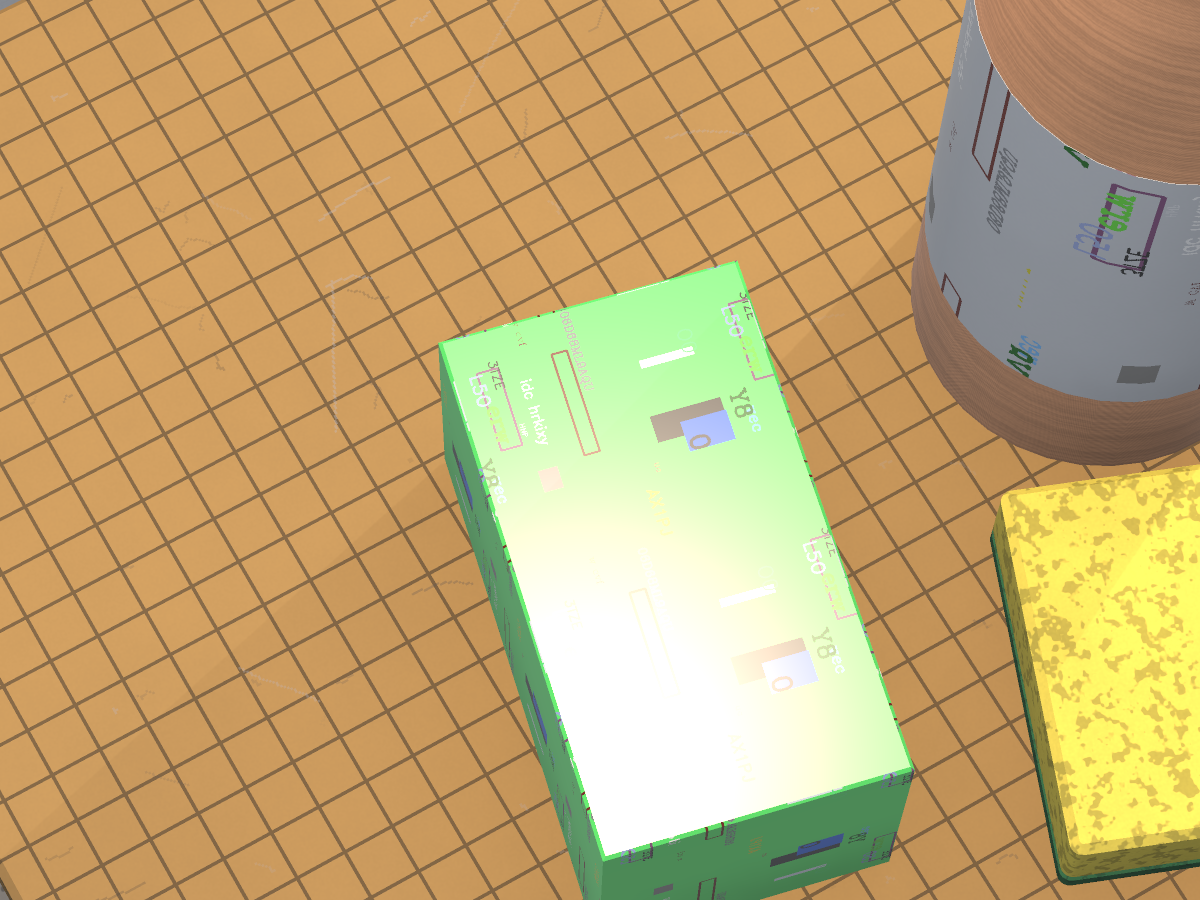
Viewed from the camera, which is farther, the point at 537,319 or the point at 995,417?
the point at 995,417

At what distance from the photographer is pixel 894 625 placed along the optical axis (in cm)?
96.9

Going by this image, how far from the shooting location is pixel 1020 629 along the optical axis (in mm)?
950

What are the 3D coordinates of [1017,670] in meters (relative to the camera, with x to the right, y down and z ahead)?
(0.096, 0.051, 0.962)

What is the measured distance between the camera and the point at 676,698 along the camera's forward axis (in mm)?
887

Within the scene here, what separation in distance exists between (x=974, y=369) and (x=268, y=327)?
0.550ft

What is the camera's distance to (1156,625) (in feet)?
3.087

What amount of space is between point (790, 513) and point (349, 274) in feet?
0.494

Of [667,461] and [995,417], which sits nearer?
[667,461]

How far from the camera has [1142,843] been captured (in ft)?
3.031

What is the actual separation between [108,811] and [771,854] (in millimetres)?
154

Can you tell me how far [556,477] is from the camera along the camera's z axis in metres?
0.905

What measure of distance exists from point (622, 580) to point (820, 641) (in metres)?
0.044

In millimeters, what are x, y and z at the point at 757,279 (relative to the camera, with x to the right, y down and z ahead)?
(38, -41, 1001)

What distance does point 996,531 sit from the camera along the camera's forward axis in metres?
0.965

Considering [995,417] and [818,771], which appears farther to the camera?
[995,417]

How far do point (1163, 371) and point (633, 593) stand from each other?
132mm

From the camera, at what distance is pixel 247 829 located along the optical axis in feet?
3.115

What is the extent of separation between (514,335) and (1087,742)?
156 mm

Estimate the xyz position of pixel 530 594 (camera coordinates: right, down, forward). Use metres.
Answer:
(-0.015, 0.031, 0.895)

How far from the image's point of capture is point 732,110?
1.017 m
